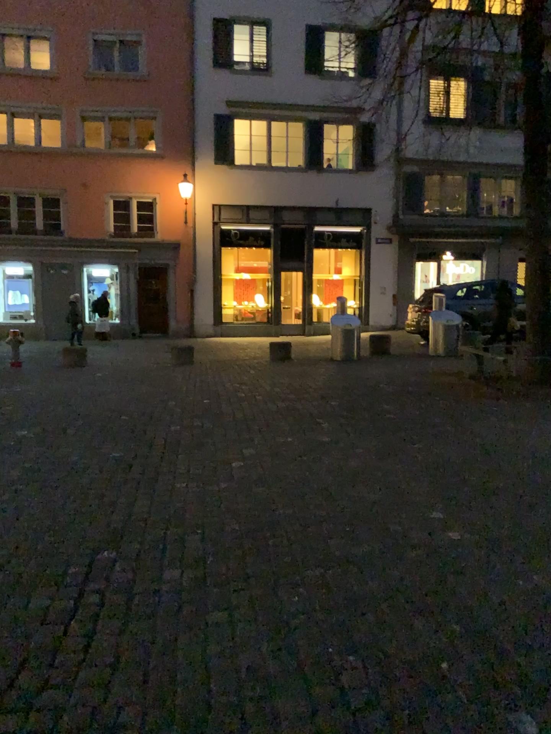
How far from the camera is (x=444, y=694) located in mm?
1916

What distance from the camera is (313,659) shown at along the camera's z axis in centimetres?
209

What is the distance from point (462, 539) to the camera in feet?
10.1

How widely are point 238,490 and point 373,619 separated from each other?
1640 mm

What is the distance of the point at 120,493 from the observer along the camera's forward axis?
12.4 ft

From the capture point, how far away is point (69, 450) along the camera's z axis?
472cm

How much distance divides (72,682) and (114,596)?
558 millimetres

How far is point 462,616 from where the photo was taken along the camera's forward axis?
7.72 feet

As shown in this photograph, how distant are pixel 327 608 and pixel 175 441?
277 centimetres

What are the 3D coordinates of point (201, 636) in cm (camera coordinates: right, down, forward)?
(-27, 102, 224)

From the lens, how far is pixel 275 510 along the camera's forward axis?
3.49 metres

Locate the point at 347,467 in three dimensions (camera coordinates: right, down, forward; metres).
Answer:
(0.52, 0.77, 4.31)

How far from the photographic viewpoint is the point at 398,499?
3662mm

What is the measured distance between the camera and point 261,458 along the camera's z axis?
4.53 m

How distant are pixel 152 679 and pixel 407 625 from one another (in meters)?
0.95

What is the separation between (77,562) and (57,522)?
0.54 meters

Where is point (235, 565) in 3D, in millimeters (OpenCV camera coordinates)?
(-180, 952, 2807)
